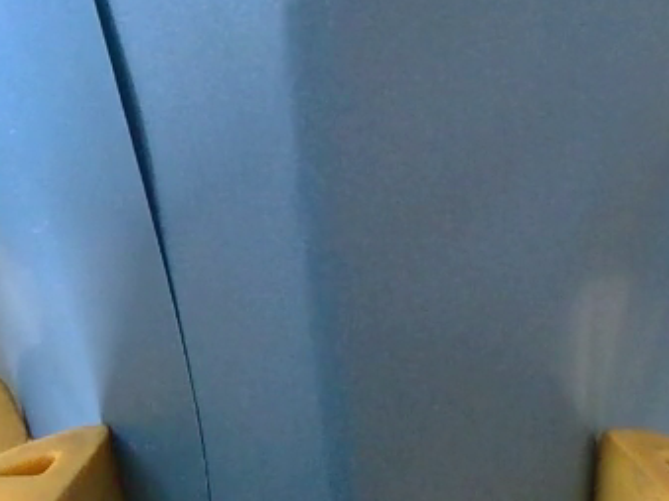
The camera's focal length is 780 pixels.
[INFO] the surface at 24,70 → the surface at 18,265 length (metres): 0.03
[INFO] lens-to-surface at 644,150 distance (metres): 0.08
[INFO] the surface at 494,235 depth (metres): 0.07
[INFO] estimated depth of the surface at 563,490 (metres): 0.09
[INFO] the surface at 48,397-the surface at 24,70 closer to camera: surface at 24,70
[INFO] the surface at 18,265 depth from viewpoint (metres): 0.10
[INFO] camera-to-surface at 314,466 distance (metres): 0.07
